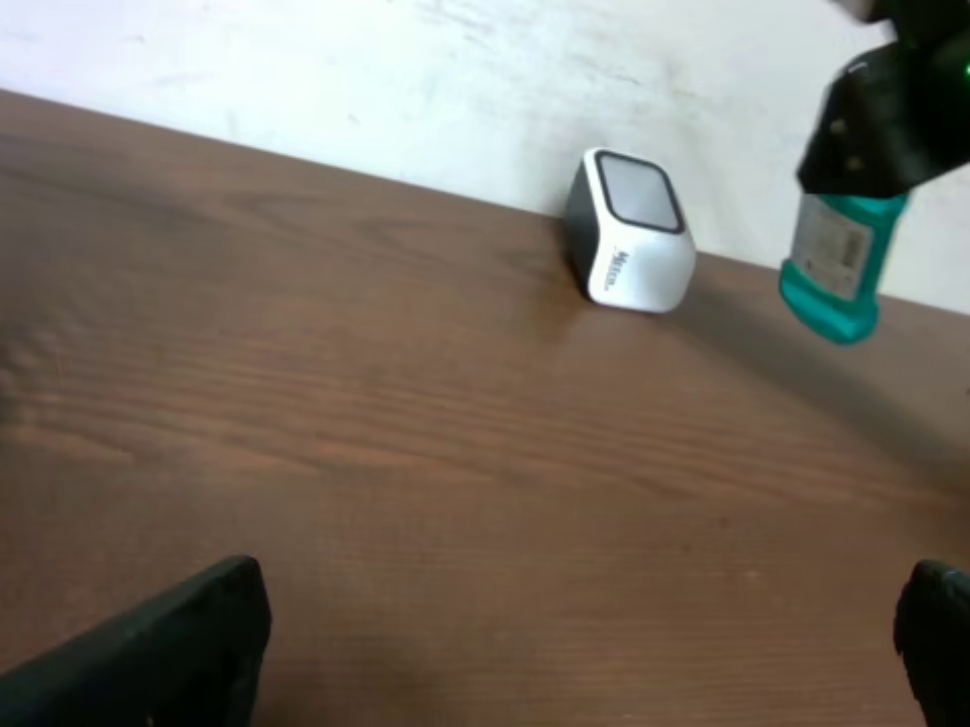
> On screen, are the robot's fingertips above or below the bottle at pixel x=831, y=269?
below
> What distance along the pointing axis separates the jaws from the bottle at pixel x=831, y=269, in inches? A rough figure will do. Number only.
11
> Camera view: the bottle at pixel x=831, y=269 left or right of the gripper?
right
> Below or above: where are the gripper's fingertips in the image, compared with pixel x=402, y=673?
above
